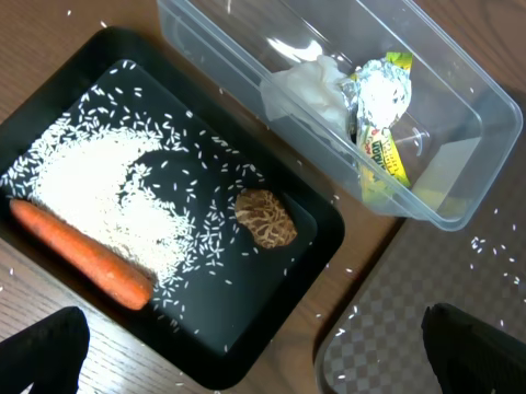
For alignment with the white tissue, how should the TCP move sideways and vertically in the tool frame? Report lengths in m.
0.053 meters to the right, 0.025 meters up
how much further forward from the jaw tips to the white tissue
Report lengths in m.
Roughly 0.287 meters
